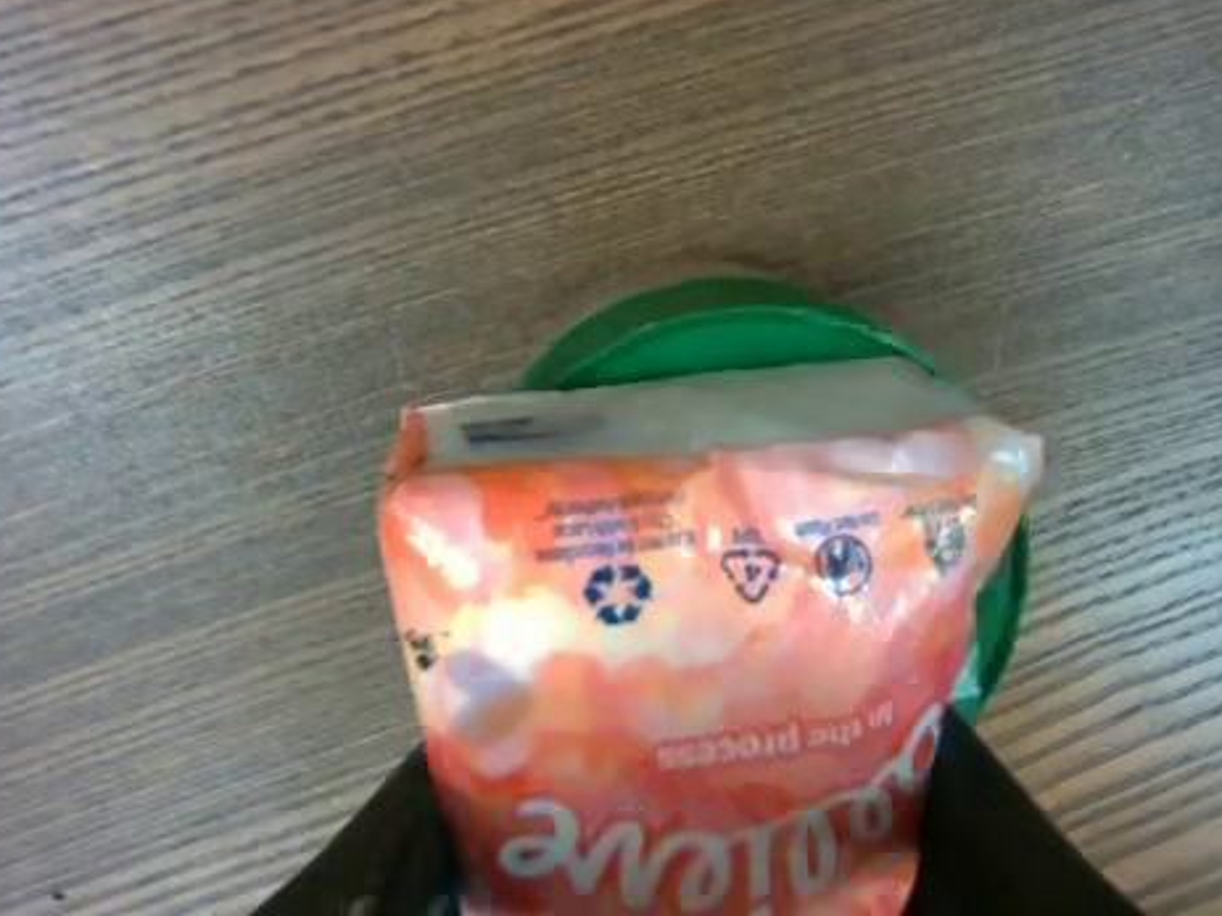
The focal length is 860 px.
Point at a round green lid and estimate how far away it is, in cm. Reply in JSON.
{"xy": [700, 339], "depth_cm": 9.2}
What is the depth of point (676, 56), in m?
0.159
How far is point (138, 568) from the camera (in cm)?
17.0
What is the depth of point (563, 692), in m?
0.068
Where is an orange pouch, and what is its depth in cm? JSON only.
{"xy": [700, 600], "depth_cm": 6.7}
